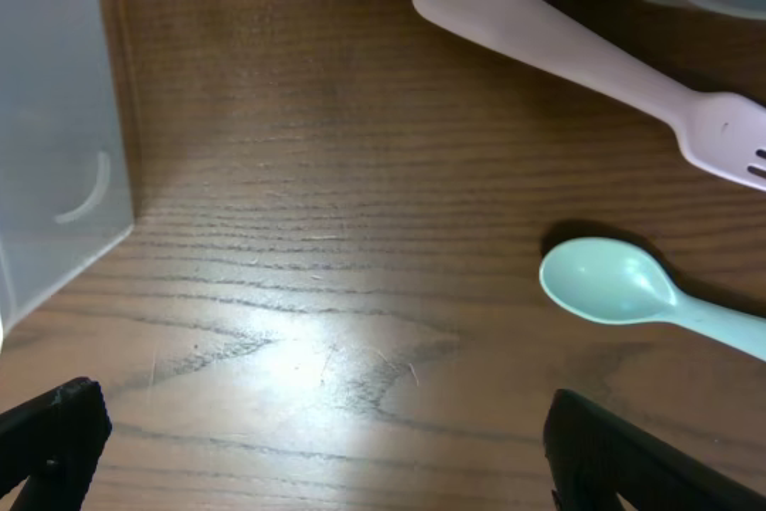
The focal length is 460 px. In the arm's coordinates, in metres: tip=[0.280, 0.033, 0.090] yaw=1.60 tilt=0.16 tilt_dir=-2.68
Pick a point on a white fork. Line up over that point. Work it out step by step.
White fork: at (725, 128)
Spot straight below the gripper: (337, 266)
Error right in the image ≈ 0.136 m
Error up in the image ≈ 0.057 m
Image right, in the arm's axes = (cos(yaw), sin(yaw)) = (cos(1.60), sin(1.60)) = (-0.029, 1.000)
Image up, in the arm's axes = (-sin(yaw), cos(yaw)) = (-1.000, -0.029)
Move = error right × image right + error up × image up = 0.136 × (-0.029, 1.000) + 0.057 × (-1.000, -0.029) = (-0.061, 0.134) m
New position = tip + move = (0.280, 0.033) + (-0.061, 0.134) = (0.219, 0.167) m
Distance to move = √((-0.061)² + 0.134²) = 0.147 m
Lined up already (within 0.02 m)? 0.147 ≥ 0.02, so no
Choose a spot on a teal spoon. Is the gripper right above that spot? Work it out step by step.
Teal spoon: at (604, 281)
Spot straight below the gripper: (337, 266)
Error right in the image ≈ 0.106 m
Error up in the image ≈ -0.001 m
Image right, in the arm's axes = (cos(yaw), sin(yaw)) = (cos(1.60), sin(1.60)) = (-0.029, 1.000)
Image up, in the arm's axes = (-sin(yaw), cos(yaw)) = (-1.000, -0.029)
Move = error right × image right + error up × image up = 0.106 × (-0.029, 1.000) + (-0.001) × (-1.000, -0.029) = (-0.002, 0.106) m
New position = tip + move = (0.280, 0.033) + (-0.002, 0.106) = (0.278, 0.139) m
Distance to move = √((-0.002)² + 0.106²) = 0.106 m
Lined up (within 0.02 m)? 0.106 ≥ 0.02, so no
